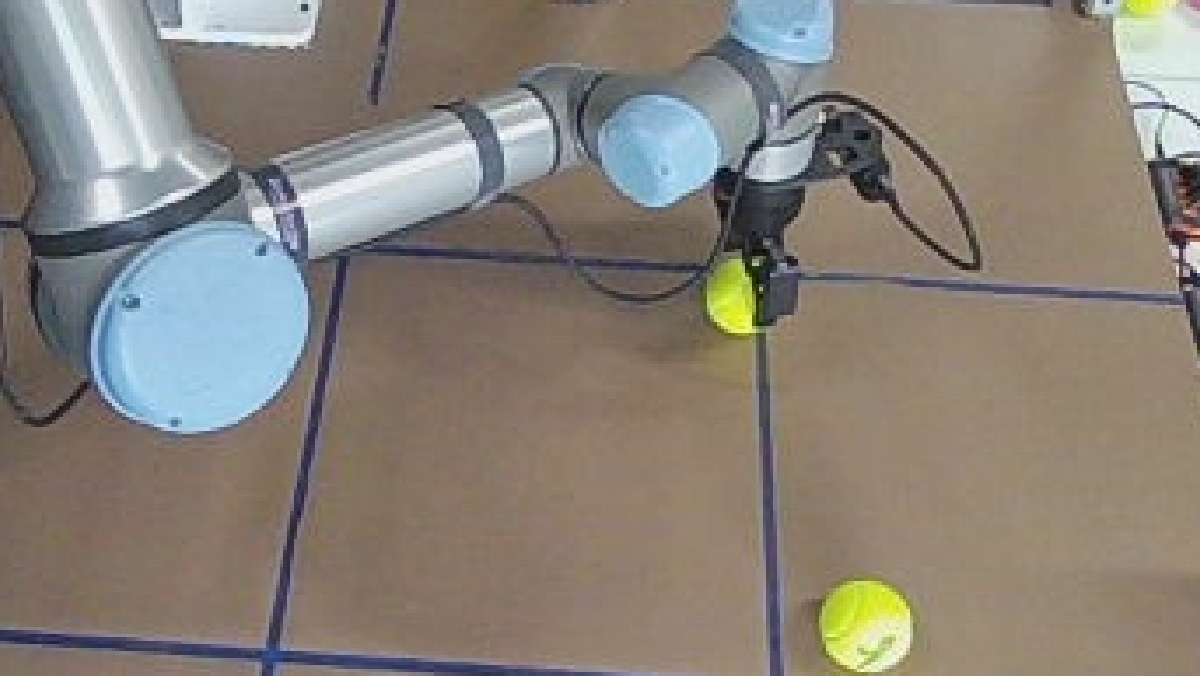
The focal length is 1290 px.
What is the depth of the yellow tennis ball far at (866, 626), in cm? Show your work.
Edge pixels: (820, 626), (911, 626)
True size ≈ 6.7 cm
Size in the image = 911 - 820 = 91 px
Depth = focal length · true size / size in the image = 1290 · 6.7 / 91 = 95.0 cm
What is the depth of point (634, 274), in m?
1.24
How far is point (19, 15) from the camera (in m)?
0.62
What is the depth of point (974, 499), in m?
1.10
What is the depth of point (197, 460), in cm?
112.1
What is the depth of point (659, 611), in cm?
104.9
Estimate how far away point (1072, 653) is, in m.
1.03
